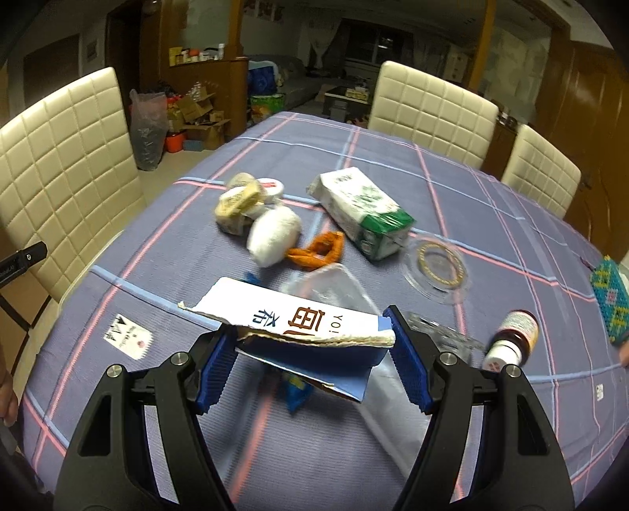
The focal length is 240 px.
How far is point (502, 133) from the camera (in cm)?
132.5
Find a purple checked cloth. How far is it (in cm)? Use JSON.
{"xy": [317, 458], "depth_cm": 10.6}
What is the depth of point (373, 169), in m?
0.363
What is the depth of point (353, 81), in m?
4.687
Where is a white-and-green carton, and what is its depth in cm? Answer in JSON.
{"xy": [370, 217], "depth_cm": 20.9}
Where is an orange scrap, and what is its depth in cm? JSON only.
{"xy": [324, 250], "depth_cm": 21.7}
